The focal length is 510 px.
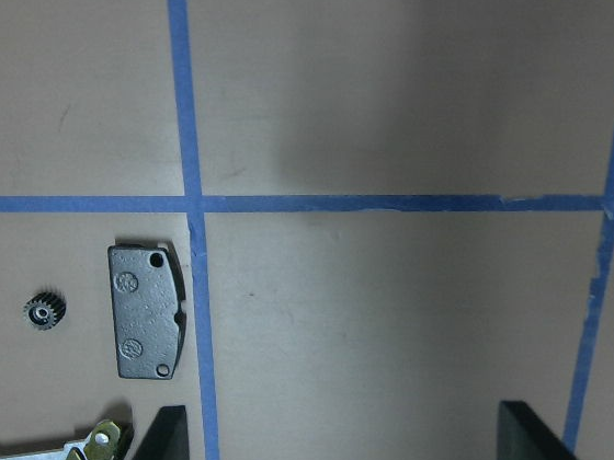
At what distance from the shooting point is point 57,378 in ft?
1.106

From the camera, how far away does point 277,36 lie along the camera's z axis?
0.270 m

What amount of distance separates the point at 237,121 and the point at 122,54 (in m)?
0.071

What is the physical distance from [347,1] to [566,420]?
297 millimetres

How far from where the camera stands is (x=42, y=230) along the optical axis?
30.5 cm

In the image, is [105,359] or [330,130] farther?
[105,359]

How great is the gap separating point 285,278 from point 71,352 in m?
0.151

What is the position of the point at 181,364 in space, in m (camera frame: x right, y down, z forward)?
(-0.082, 0.088, 0.332)

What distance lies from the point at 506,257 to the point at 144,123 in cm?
22.4

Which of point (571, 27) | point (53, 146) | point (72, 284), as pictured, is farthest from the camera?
point (72, 284)

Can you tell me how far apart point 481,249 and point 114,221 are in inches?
8.64

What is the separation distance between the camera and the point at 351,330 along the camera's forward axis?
0.321m

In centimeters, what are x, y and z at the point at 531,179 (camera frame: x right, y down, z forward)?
(12.7, -2.9, 29.0)

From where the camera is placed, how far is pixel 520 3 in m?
0.262

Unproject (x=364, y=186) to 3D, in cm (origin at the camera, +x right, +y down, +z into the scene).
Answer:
(3.3, -2.5, 29.3)

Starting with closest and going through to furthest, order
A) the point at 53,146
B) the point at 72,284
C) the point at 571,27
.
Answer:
the point at 571,27 < the point at 53,146 < the point at 72,284

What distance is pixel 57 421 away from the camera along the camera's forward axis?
1.140 ft

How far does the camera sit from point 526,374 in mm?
328

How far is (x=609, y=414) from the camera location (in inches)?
13.23

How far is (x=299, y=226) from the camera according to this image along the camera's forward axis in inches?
11.86

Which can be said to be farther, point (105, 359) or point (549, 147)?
point (105, 359)

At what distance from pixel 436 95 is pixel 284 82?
8.3cm
